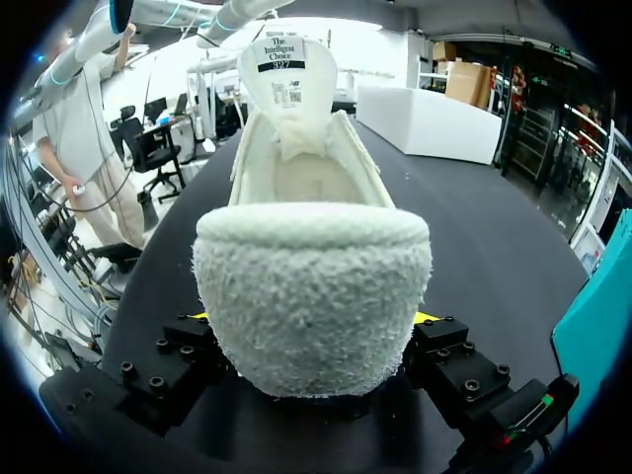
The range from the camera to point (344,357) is 52 millimeters.
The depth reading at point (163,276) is 152 millimeters.
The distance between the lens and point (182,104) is 1407 millimeters.
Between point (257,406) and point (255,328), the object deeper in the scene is point (257,406).
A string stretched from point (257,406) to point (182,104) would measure 2267 millimeters.
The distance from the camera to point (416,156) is 385 millimeters.
